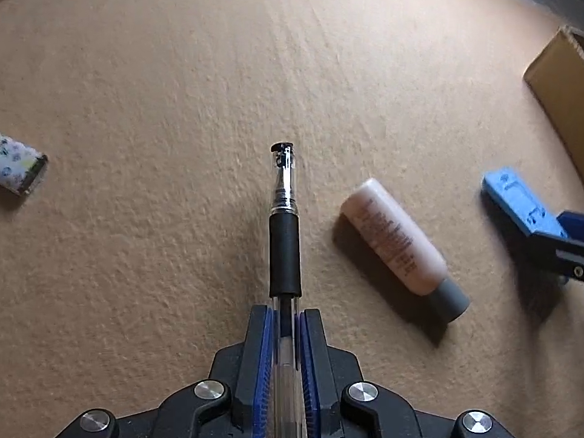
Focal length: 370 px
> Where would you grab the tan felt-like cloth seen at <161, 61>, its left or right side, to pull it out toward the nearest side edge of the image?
left
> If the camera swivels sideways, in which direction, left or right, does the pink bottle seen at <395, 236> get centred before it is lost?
right
